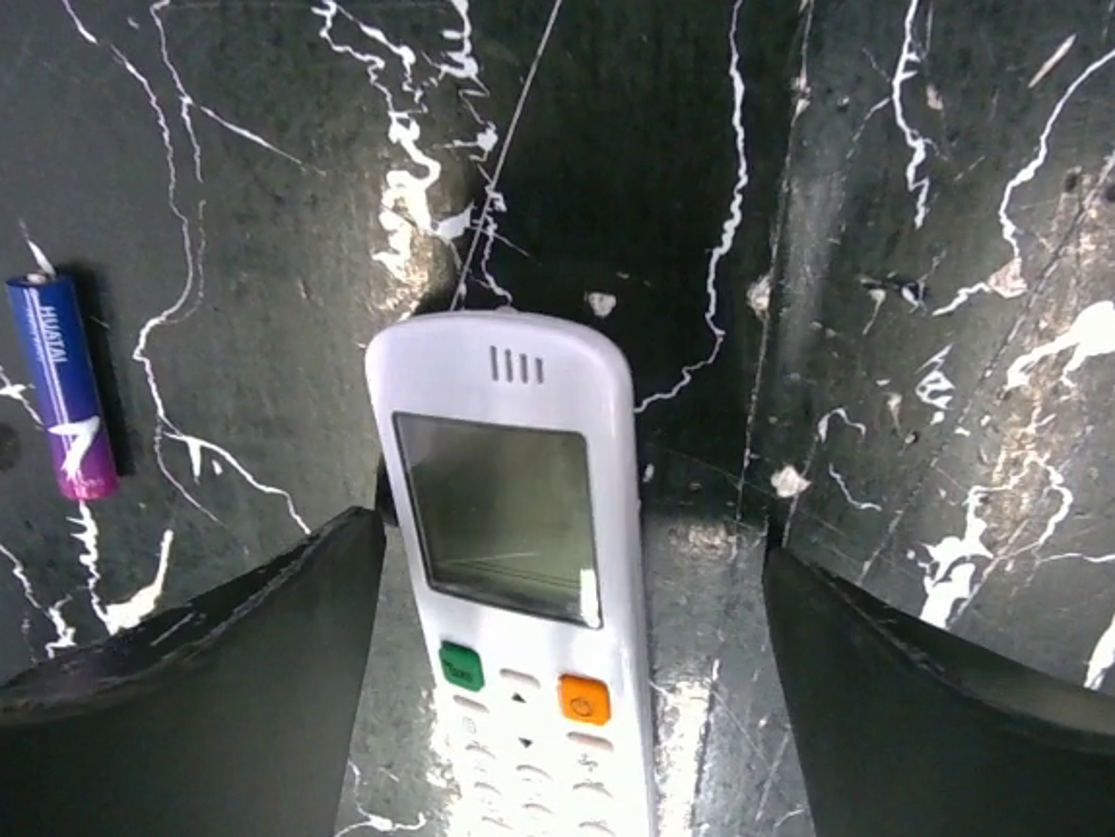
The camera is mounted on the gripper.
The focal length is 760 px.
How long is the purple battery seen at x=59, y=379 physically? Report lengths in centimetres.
approximately 4.4 cm
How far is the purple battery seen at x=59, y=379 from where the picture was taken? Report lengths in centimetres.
approximately 13.9 cm
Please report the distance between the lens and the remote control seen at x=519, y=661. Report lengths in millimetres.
approximately 137 mm
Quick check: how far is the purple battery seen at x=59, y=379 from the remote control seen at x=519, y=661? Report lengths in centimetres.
approximately 9.9 cm
